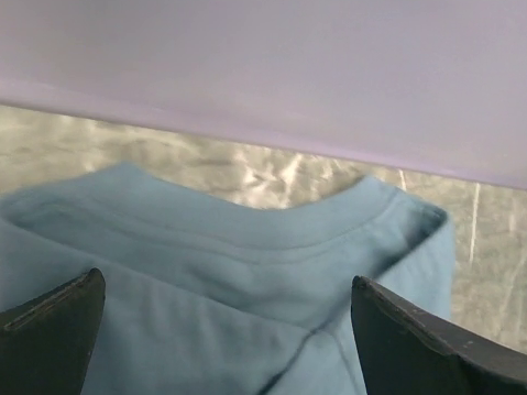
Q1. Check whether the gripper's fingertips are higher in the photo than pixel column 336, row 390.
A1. yes

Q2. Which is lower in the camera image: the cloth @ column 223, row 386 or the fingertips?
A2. the cloth @ column 223, row 386

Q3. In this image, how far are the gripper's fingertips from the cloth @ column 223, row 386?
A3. roughly 6.5 cm

